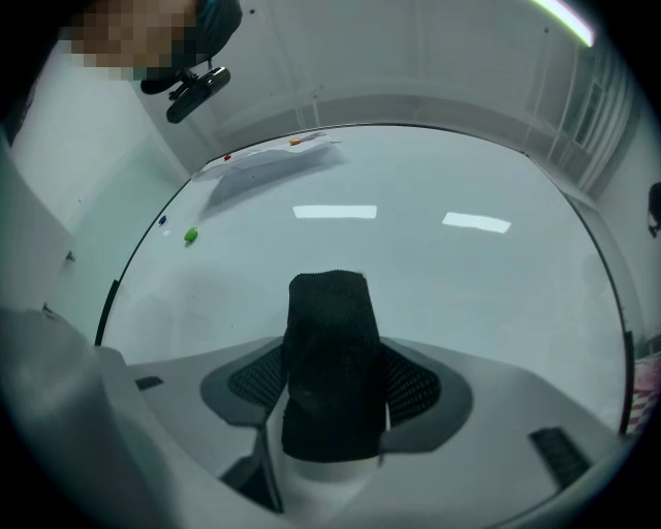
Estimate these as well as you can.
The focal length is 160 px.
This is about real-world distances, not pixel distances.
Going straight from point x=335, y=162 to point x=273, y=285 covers 22.1 cm.
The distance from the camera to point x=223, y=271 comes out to 16.2 cm.
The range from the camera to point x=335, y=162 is 23.3 cm.
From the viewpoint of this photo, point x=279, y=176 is 24.5 cm away.
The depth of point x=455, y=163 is 18.9 cm.
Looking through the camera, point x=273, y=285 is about 14.0 cm away.
